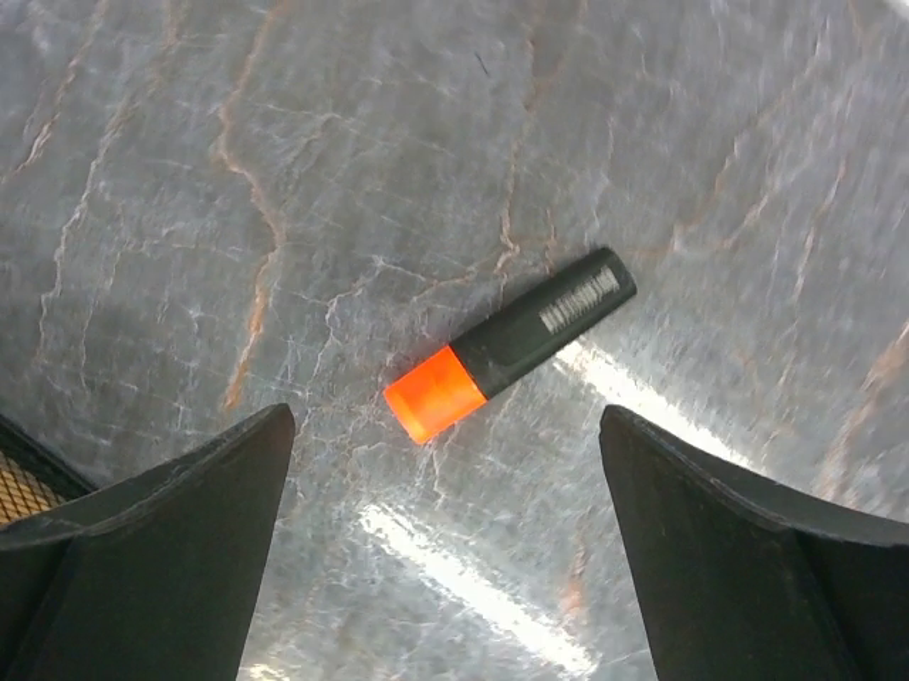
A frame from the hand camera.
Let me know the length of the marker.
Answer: It's about 10.4 cm long.
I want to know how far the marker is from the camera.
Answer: I'd estimate 21.2 cm.
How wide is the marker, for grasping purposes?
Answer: Best guess: 2.6 cm.
